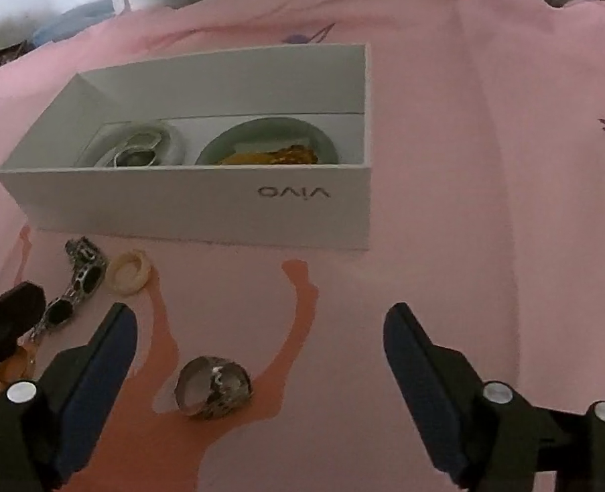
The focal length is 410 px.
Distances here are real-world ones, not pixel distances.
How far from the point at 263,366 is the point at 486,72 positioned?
8.67 inches

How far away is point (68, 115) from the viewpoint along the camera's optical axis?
214 millimetres

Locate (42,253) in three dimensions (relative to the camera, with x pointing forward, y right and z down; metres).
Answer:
(0.191, -0.140, 0.007)

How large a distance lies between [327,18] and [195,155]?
0.145 meters

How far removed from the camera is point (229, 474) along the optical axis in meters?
0.123

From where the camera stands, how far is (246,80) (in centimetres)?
21.2

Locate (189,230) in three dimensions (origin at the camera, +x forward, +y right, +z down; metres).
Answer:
(0.176, -0.050, -0.007)

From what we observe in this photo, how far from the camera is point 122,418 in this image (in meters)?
0.137

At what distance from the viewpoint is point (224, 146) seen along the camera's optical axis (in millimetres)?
209

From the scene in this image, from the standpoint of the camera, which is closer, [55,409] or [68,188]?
[55,409]

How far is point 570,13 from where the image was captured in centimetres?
21.6

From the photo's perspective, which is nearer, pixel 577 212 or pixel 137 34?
pixel 577 212

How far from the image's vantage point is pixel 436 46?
0.833 feet

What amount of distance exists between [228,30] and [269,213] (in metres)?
0.181

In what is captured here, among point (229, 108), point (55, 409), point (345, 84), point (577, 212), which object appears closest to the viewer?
point (55, 409)

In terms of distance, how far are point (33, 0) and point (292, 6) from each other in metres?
0.414

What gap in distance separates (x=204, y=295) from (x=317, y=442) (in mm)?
76

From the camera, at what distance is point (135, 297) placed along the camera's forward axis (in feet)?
0.556

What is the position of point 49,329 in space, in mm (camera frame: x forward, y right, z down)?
(163, -116, 42)

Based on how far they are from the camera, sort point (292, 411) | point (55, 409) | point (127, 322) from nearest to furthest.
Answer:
point (55, 409) → point (127, 322) → point (292, 411)

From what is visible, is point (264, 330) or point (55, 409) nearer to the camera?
point (55, 409)

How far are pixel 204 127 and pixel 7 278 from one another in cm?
14.5

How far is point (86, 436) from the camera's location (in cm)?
7.2
